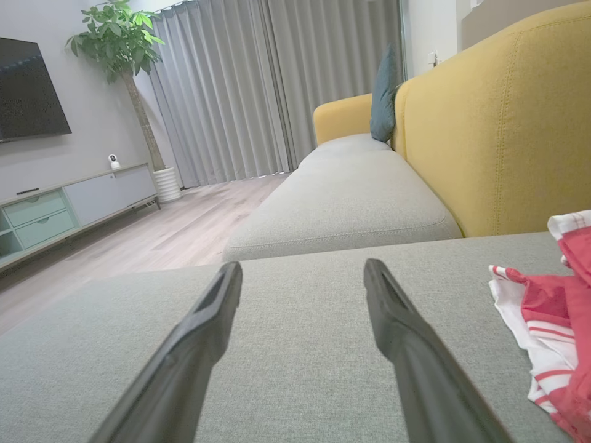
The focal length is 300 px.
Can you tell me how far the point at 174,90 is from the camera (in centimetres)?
389.5

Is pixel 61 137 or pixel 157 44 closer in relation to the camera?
pixel 61 137

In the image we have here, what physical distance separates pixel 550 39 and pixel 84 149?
3262mm

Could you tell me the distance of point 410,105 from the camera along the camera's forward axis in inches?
50.73

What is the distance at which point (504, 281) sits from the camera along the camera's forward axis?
27.1 cm

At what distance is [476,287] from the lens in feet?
1.004

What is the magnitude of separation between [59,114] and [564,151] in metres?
3.164

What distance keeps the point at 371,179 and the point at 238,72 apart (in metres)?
3.324

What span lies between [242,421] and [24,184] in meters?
2.811

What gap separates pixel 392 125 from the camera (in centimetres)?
174.2

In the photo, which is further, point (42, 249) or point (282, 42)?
point (282, 42)

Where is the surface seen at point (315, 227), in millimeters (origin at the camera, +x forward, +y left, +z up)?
(690, -46, -15)

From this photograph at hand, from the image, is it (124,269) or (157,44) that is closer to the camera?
(124,269)

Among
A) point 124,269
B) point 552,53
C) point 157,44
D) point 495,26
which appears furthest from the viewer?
point 157,44

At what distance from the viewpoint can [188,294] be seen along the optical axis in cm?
42.9

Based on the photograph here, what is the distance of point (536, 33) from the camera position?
0.457m

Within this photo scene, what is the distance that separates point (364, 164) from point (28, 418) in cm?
117.2

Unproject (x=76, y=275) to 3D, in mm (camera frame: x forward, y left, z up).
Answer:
(1755, 1292, -320)

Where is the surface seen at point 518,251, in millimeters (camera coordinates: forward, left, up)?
(367, -278, -37)

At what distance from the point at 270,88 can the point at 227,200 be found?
5.135 ft

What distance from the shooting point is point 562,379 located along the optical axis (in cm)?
17.4

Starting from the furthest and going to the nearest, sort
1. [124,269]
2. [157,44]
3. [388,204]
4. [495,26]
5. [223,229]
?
[157,44], [223,229], [124,269], [495,26], [388,204]

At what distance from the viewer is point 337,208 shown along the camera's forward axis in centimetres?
73.3
